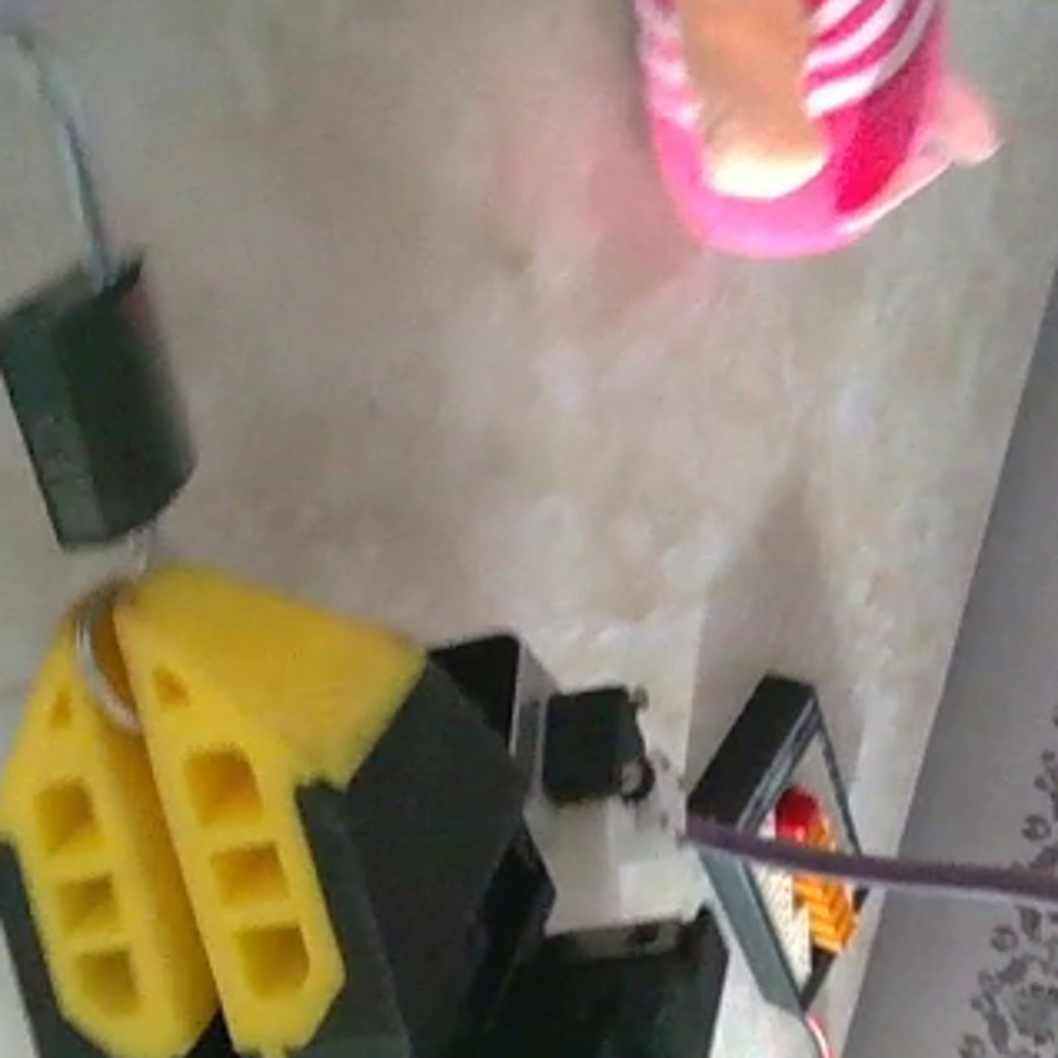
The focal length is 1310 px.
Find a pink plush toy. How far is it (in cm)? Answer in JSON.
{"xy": [803, 91], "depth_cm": 28.6}
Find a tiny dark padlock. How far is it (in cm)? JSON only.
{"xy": [78, 347], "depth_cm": 15.2}
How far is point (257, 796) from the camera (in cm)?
16.9
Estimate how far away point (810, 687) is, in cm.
46.8
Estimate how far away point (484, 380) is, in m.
0.315
